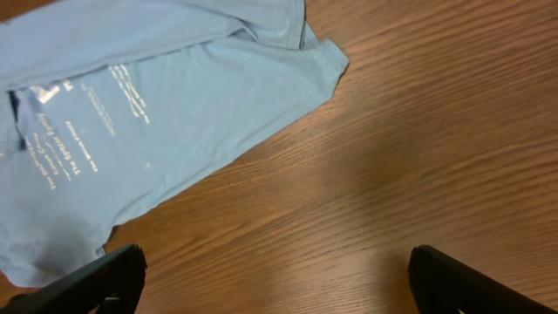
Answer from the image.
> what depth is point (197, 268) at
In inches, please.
Somewhere near 16.0in.
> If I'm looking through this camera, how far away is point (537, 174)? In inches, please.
Estimated at 11.5in.
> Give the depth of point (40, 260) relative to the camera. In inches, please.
I'd say 18.7in.
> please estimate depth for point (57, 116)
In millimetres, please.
424mm from the camera.
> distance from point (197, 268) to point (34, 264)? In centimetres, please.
That's roughly 31.0cm.
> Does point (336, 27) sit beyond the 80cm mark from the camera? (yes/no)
No
